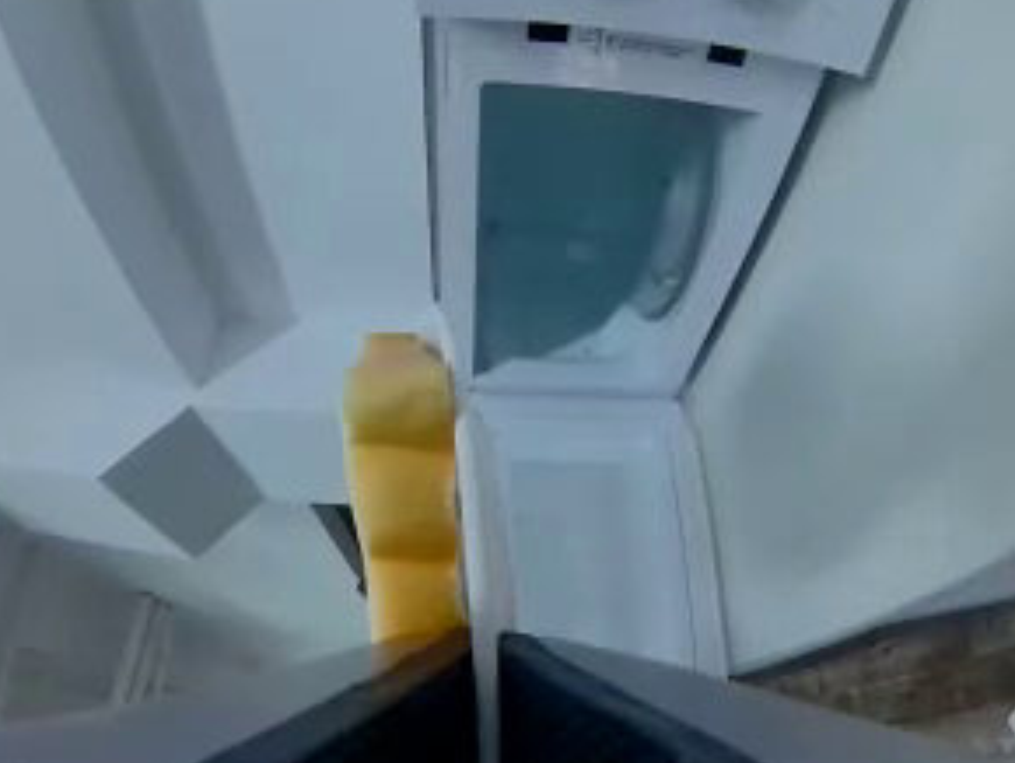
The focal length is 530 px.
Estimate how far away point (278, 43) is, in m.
0.550
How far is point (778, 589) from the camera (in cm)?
33.7
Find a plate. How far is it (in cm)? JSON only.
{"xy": [481, 575], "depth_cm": 9.9}
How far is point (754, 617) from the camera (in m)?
0.363
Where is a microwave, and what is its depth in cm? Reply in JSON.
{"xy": [603, 229], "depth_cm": 63.7}
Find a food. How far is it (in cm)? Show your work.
Location: (404, 484)
Edge pixels: (350, 503), (458, 498)
Span in pixels = √((458 − 350)² + (503 − 498)²) = 108 px
Actual span ≈ 2.2 cm
Depth = focal length × actual span / span in pixels = 530 × 2.2 / 108 = 10.8 cm
